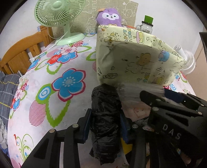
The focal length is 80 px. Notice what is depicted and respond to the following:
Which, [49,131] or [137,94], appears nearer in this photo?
[49,131]

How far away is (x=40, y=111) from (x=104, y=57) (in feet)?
0.52

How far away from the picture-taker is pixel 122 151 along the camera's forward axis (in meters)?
0.09

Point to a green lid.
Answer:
(148, 19)

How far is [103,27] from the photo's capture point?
17.5 centimetres

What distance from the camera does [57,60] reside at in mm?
223

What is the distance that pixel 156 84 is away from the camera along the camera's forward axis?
5.95 inches

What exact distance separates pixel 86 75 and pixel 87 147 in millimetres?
151

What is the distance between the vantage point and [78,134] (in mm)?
67

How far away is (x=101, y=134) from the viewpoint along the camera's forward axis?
0.282 ft

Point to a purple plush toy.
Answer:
(110, 17)

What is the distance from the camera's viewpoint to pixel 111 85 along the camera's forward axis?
0.14 m

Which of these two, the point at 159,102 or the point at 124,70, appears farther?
the point at 124,70

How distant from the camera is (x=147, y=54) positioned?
9.6 cm

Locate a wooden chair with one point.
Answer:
(23, 50)

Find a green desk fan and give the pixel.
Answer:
(59, 14)

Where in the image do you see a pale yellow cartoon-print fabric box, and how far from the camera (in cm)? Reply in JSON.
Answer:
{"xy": [136, 60], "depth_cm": 10.3}

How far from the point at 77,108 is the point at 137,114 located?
0.11 m

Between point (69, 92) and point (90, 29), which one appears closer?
point (69, 92)

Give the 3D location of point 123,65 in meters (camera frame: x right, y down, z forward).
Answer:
(0.028, -0.036, 0.108)

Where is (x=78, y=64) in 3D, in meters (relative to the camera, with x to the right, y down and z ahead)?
(-0.074, -0.073, 0.208)

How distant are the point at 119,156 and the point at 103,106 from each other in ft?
0.28
